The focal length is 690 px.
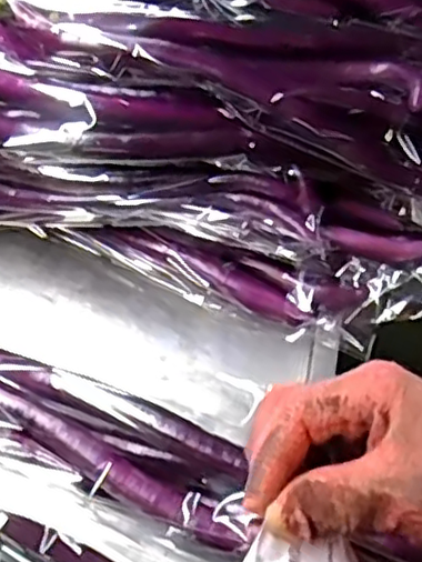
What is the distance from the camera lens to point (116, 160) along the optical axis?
53.7 centimetres

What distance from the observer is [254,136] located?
51.3 centimetres

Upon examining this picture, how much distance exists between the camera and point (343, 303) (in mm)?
574

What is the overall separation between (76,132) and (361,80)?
23.3 centimetres

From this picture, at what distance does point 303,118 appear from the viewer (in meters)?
0.510

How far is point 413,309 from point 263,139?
18.1cm

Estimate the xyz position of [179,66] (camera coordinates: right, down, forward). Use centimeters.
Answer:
(-2.4, -16.4, 51.1)

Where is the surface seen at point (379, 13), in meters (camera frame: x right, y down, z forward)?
(0.149, -0.235, 0.579)

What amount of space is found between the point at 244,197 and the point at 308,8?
0.187 m

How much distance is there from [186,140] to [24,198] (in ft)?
0.516

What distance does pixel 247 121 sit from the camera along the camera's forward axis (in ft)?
1.690

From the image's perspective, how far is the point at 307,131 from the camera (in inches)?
19.99

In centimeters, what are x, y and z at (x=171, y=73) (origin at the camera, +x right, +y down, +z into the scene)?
(-3.0, -15.8, 51.4)

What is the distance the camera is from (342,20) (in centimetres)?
58.6

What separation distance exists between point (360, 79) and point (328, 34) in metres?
0.055

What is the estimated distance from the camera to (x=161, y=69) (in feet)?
1.687

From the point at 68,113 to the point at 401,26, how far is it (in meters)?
0.293

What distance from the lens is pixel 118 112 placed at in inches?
21.10
